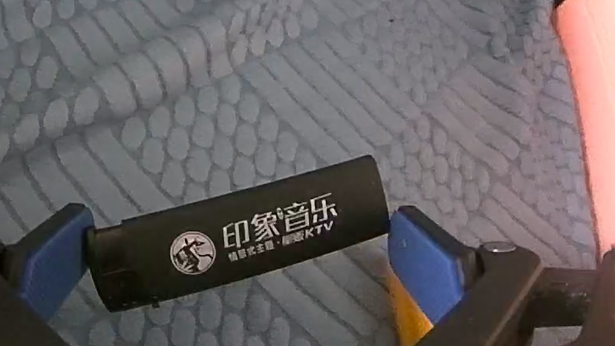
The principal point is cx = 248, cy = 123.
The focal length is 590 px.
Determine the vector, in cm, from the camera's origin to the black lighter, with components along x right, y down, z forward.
(-0.3, 3.2, 12.9)

